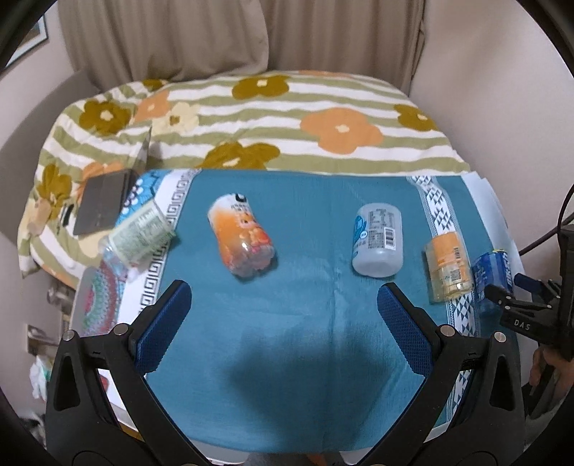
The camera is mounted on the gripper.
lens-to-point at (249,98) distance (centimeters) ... 97.4
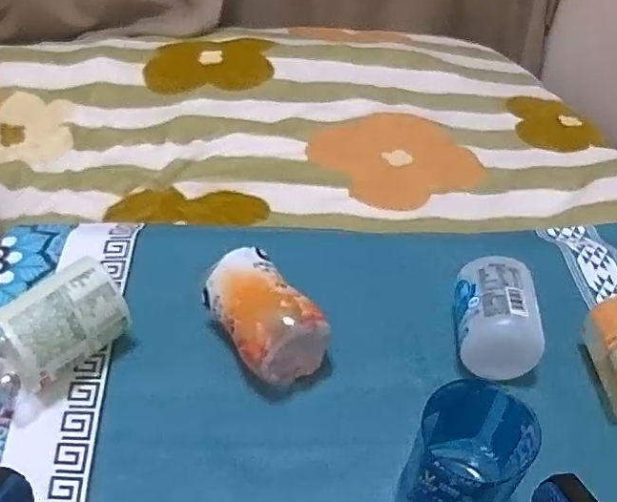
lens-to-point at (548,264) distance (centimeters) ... 61.6
